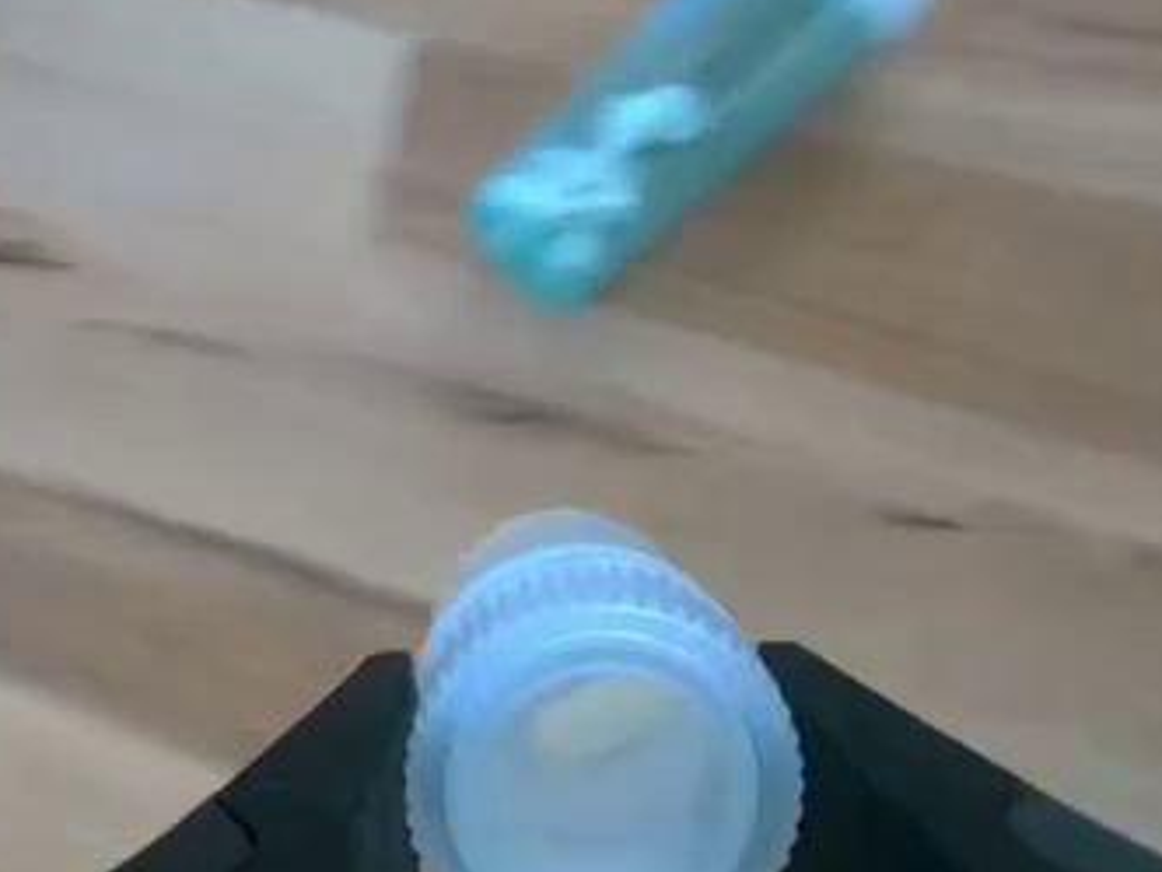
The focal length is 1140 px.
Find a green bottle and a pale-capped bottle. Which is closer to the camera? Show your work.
Green bottle: pixel (687, 89), depth: about 16.0 cm
Pale-capped bottle: pixel (596, 758), depth: about 9.0 cm
Comparison: 9.0 < 16.0
Closer to the camera: pale-capped bottle
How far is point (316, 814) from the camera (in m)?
0.072
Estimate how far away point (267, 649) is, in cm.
20.5
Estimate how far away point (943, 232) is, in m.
0.164
